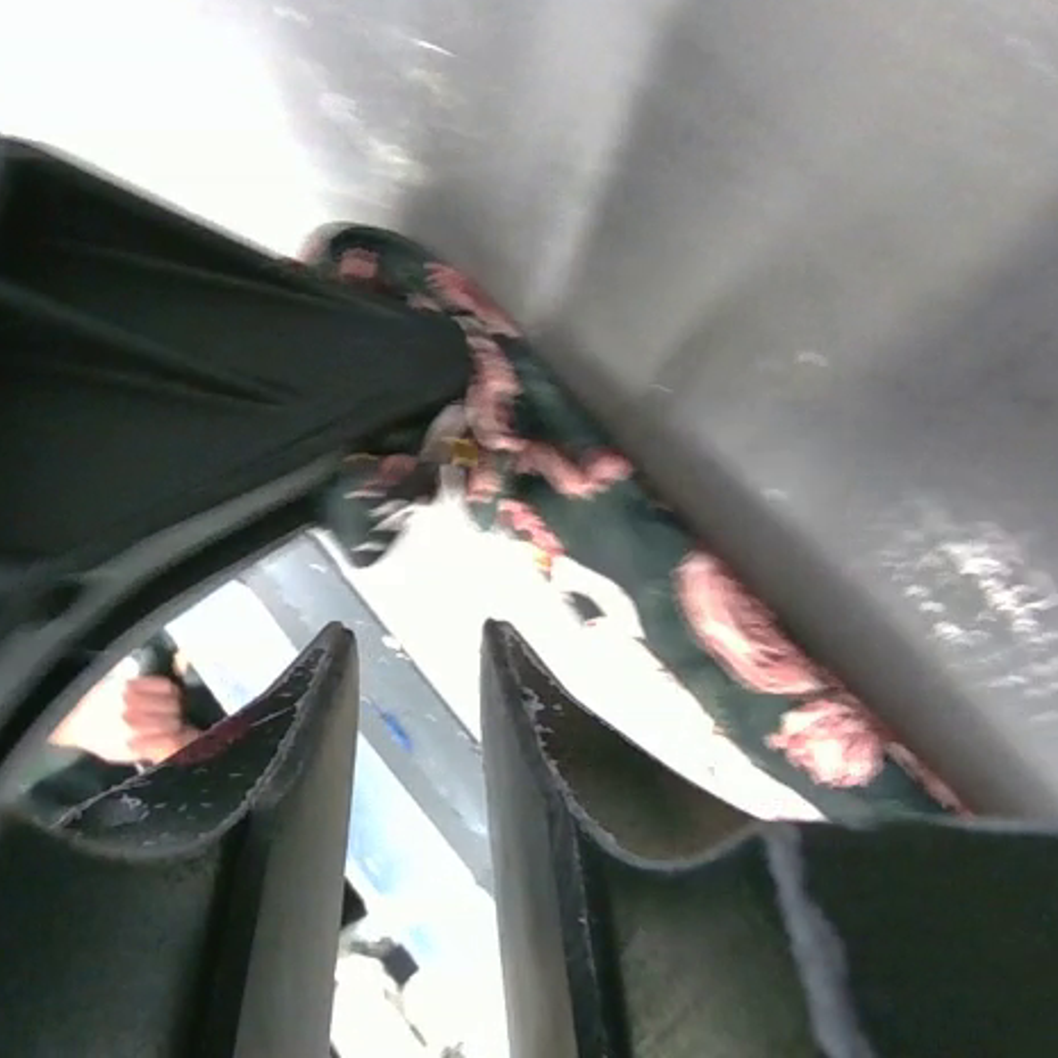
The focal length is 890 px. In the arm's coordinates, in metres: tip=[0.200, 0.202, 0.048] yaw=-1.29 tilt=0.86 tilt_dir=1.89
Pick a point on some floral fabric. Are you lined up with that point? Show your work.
Floral fabric: pixel (544, 476)
Going straight down, the gripper lands at: (560, 536)
Gap right in the picture ≈ -0.005 m
Gap up in the picture ≈ 0.011 m
Picture right, in the arm's axes = (cos(yaw), sin(yaw)) = (cos(-1.29), sin(-1.29)) = (0.277, -0.961)
Picture up, in the arm's axes = (-sin(yaw), cos(yaw)) = (0.961, 0.277)
Move = gap right × picture right + gap up × picture up = -0.005 × (0.277, -0.961) + 0.011 × (0.961, 0.277) = (0.009, 0.008) m
New position = tip + move = (0.200, 0.202) + (0.009, 0.008) = (0.209, 0.210) m
Distance to move = √(0.009² + 0.008²) = 0.012 m
Lined up (within 0.02 m)? 0.012 < 0.02, so yes
